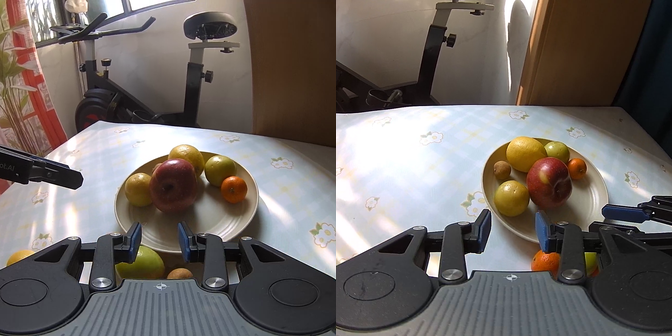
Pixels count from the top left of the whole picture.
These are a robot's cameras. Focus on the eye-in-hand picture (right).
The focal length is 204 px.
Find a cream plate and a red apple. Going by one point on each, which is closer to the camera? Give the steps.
Cream plate: pixel (586, 202), depth ≈ 30.7 cm
Red apple: pixel (549, 181), depth ≈ 24.8 cm
Comparison: 24.8 < 30.7
Answer: red apple
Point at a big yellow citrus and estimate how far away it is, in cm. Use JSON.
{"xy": [525, 153], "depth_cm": 29.4}
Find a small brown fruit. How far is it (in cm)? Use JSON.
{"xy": [502, 170], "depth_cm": 29.8}
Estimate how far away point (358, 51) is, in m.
0.665
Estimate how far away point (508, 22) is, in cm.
59.7
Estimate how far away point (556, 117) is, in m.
0.477
